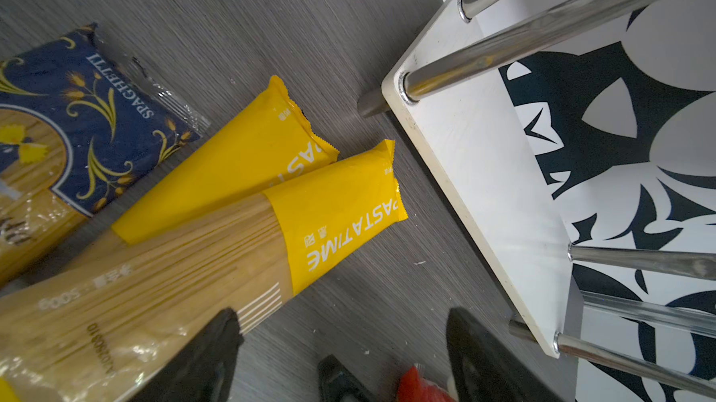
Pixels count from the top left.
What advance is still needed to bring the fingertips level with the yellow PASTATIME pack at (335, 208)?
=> Approximately 12.5 centimeters.
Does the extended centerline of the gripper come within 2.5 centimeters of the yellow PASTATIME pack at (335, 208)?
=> No.
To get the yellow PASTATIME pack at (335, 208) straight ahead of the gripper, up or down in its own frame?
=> Down.
